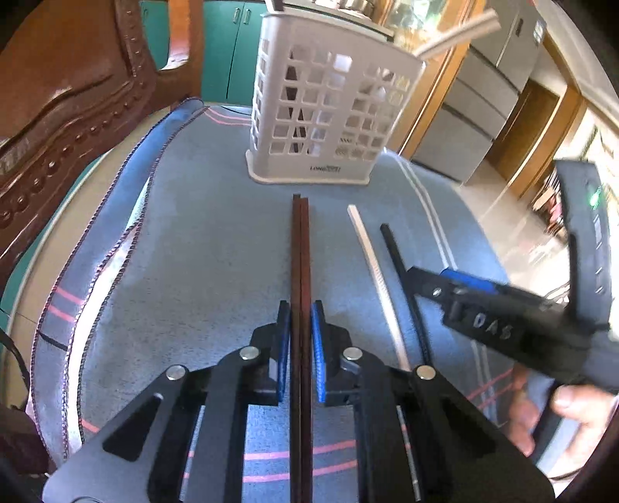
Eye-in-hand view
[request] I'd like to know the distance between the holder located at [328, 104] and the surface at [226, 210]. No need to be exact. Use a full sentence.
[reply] The segment joining the holder located at [328, 104] and the surface at [226, 210] has a length of 120 millimetres.
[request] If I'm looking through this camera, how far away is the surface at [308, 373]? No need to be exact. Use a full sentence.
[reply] The depth of the surface at [308, 373] is 108 millimetres.
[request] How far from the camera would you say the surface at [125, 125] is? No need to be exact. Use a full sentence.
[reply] The range from the camera to the surface at [125, 125] is 122 millimetres.
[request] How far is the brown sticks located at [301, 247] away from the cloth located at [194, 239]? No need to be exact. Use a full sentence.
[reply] A straight line from the brown sticks located at [301, 247] to the cloth located at [194, 239] would be 76 millimetres long.
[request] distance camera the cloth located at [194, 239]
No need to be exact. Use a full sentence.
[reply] Relative to the camera, the cloth located at [194, 239] sits at a depth of 155 millimetres.
